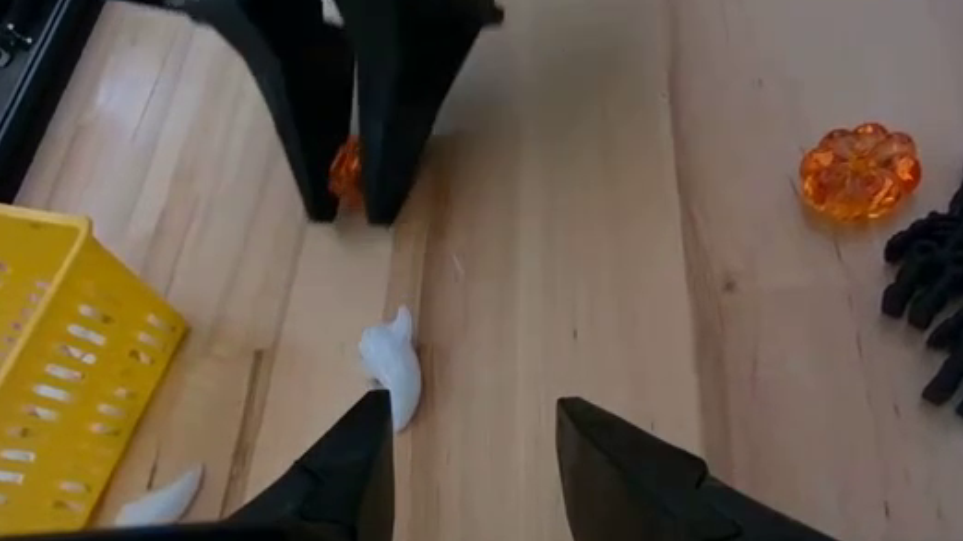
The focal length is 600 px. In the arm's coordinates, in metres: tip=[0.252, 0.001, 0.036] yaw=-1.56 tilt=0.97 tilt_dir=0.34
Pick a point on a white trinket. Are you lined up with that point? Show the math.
White trinket: at (392, 362)
Spot straight below the gripper: (574, 488)
Gap right in the picture ≈ -0.046 m
Gap up in the picture ≈ 0.038 m
Picture right, in the arm's axes = (cos(yaw), sin(yaw)) = (cos(-1.56), sin(-1.56)) = (0.011, -1.000)
Picture up, in the arm's axes = (-sin(yaw), cos(yaw)) = (1.000, 0.011)
Move = gap right * picture right + gap up * picture up = -0.046 * (0.011, -1.000) + 0.038 * (1.000, 0.011) = (0.037, 0.046) m
New position = tip + move = (0.252, 0.001) + (0.037, 0.046) = (0.289, 0.047) m
Distance to move = sqrt(0.037^2 + 0.046^2) = 0.059 m
Lined up (within 0.02 m)? 0.059 >= 0.02, so no
